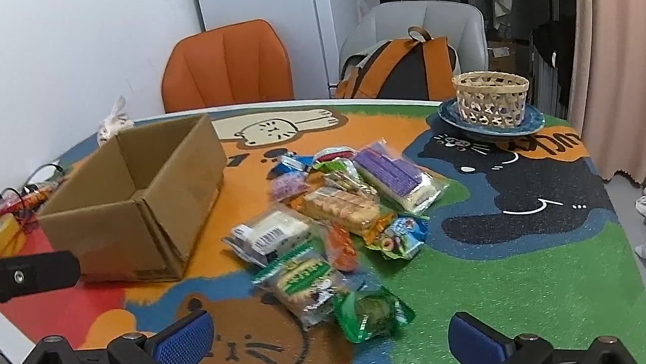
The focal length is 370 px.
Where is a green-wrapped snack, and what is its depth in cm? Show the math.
Position in the image: (371, 312)
Opposite edges: (336, 323), (405, 303)
Size in the image = √((405 − 336)² + (323 − 303)²) = 72 px
Real size ≈ 5.2 cm
Depth = focal length × real size / size in the image = 370 × 5.2 / 72 = 26.7 cm
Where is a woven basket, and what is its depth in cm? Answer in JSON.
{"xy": [490, 99], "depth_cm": 43.6}
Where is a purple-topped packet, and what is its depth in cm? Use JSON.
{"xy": [392, 178], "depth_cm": 38.7}
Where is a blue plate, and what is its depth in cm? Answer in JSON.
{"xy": [535, 124], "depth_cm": 45.2}
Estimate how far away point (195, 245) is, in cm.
39.0
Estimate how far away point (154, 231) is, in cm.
30.3
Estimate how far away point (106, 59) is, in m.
0.927
